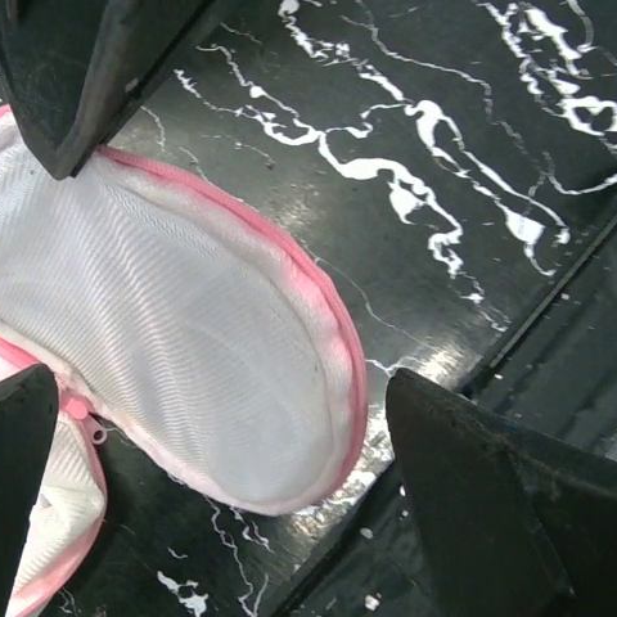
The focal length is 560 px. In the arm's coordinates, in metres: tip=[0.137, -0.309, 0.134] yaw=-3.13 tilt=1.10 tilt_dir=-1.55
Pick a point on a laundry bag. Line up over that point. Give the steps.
Laundry bag: at (127, 279)
Spot straight below the gripper: (220, 379)
Error right in the image ≈ -0.024 m
Error up in the image ≈ 0.024 m
Image right, in the arm's axes = (cos(yaw), sin(yaw)) = (cos(-3.13), sin(-3.13)) = (-1.000, -0.012)
Image up, in the arm's axes = (-sin(yaw), cos(yaw)) = (0.012, -1.000)
Move = error right × image right + error up × image up = -0.024 × (-1.000, -0.012) + 0.024 × (0.012, -1.000) = (0.024, -0.024) m
Goal = tip + move = (0.137, -0.309) + (0.024, -0.024) = (0.161, -0.333) m
Distance to move = √(0.024² + (-0.024)²) = 0.034 m
Lined up before moving (within 0.02 m)? 0.034 ≥ 0.02, so no
